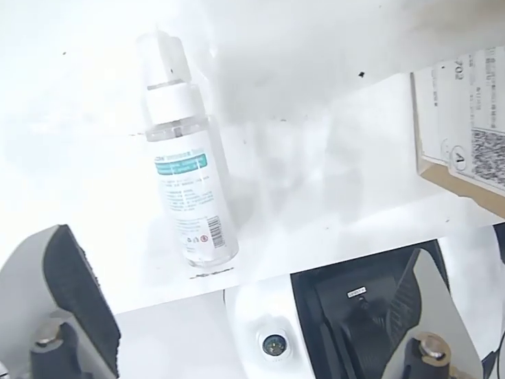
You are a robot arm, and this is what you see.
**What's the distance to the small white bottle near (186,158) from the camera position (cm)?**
approximately 19.1 cm

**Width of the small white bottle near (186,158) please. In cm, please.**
approximately 3.6 cm

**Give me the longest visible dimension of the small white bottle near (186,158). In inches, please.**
approximately 5.7 in

